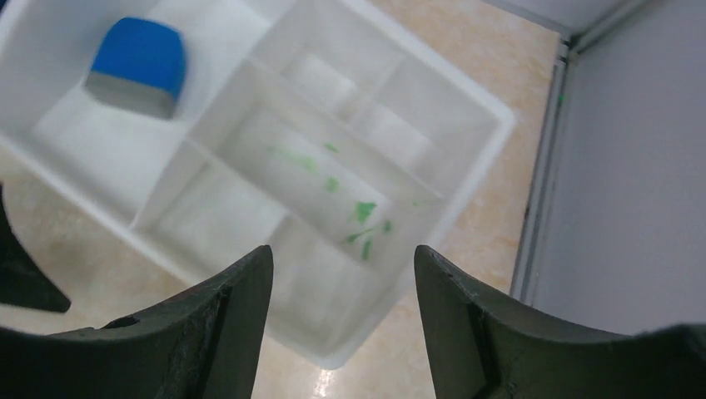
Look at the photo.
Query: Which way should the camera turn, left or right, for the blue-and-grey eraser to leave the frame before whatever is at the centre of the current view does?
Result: right
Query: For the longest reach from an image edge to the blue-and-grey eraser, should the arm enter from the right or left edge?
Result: right
